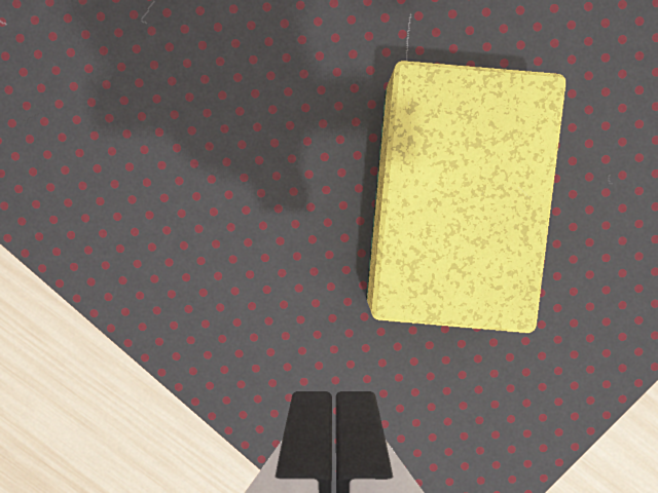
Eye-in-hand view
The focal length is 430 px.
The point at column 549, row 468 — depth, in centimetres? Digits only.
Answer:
22.3
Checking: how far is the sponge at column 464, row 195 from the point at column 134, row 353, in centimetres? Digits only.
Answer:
17.8
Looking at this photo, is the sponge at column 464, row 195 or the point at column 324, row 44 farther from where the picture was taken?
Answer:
point at column 324, row 44
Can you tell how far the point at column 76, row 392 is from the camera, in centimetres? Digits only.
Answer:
22.5
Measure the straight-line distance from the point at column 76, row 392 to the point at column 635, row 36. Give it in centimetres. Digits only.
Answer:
32.9
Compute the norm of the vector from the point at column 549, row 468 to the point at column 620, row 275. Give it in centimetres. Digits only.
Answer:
10.5
